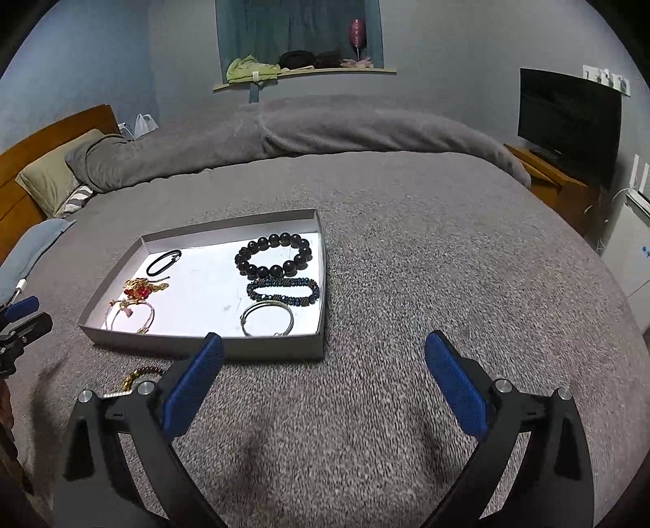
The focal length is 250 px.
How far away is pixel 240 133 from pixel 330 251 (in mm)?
599

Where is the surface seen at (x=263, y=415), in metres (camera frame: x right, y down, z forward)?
(-0.042, 0.107, 0.153)

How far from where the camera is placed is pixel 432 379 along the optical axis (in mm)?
156

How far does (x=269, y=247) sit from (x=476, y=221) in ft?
0.982

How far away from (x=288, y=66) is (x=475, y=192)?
2.135 metres

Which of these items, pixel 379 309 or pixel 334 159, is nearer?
pixel 379 309

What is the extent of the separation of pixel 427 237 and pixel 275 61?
2.567 metres

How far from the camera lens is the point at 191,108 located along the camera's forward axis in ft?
5.855

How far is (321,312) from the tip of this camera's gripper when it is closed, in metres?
0.063

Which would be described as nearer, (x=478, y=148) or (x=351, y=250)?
(x=351, y=250)

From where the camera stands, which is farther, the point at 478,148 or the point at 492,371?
the point at 478,148

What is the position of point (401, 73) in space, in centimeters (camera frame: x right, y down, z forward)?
(70.8, -169.3, 163.2)

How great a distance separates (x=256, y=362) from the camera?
191mm

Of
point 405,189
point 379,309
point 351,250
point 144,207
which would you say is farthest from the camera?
point 144,207

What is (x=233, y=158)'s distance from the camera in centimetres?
67.0

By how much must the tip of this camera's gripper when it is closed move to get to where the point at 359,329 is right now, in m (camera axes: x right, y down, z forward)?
(0.031, 0.017, 0.076)

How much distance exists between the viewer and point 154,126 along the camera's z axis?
1.569 m

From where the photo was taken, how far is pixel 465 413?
0.212 ft

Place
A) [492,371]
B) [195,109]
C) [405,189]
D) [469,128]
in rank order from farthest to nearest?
1. [195,109]
2. [469,128]
3. [405,189]
4. [492,371]

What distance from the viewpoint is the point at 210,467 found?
11.9 centimetres

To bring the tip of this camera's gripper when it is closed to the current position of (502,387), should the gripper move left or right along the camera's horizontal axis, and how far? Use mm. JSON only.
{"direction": "right", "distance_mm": 60}

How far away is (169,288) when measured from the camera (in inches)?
10.81

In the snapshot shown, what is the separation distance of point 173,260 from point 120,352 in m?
0.160

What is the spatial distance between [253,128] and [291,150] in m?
0.161

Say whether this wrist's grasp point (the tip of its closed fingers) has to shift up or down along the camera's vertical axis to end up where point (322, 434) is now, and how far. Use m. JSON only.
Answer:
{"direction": "down", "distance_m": 0.075}

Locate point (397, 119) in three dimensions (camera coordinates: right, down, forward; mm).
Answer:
(216, -414, 596)

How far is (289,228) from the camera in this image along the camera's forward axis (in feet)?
1.068
